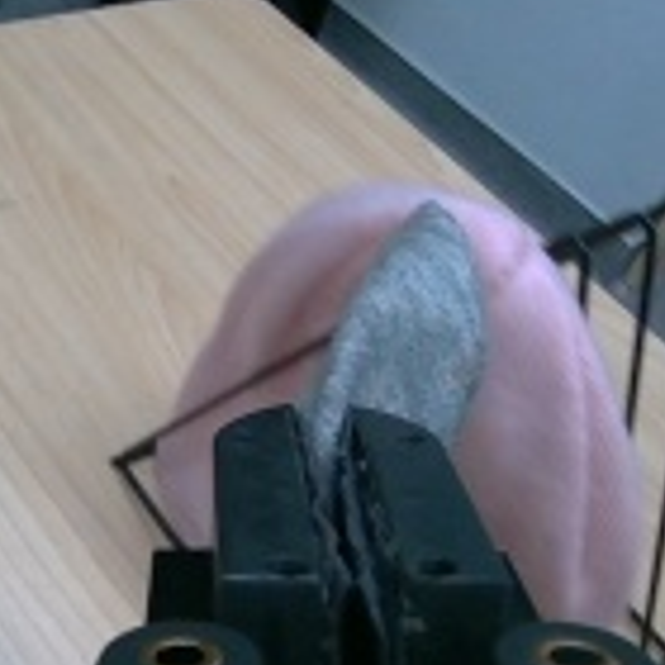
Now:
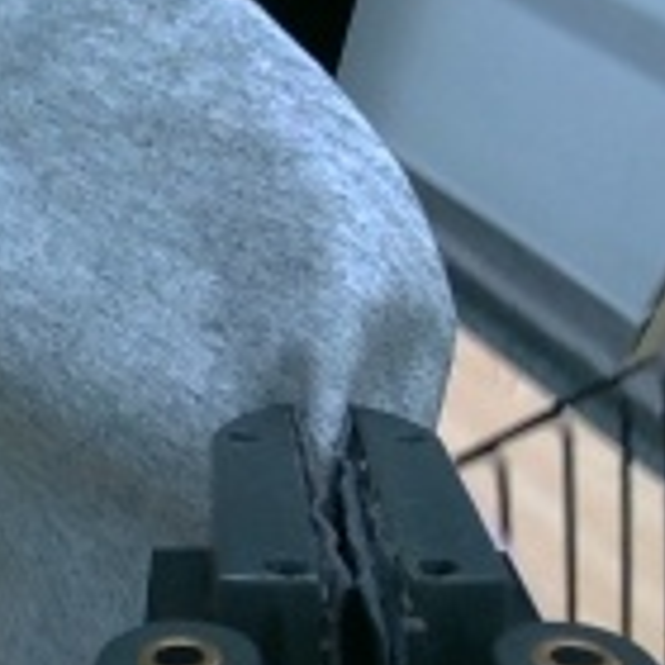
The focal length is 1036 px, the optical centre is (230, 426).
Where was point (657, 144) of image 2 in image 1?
out of view
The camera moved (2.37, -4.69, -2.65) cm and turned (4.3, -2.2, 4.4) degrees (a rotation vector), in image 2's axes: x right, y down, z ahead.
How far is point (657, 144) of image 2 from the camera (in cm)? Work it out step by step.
Match in image 1: out of view, so can't triangulate
Estimated depth ≈ 146.2 cm
